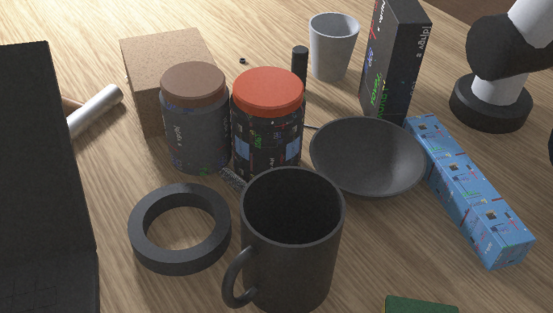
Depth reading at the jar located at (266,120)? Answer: 19.3 inches
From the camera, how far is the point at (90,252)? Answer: 18.7 inches
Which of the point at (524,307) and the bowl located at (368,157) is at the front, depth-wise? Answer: The point at (524,307)
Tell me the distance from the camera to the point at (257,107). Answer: 18.9 inches
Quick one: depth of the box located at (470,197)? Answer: 19.8 inches
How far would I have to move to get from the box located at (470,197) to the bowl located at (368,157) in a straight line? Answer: 5.4 inches
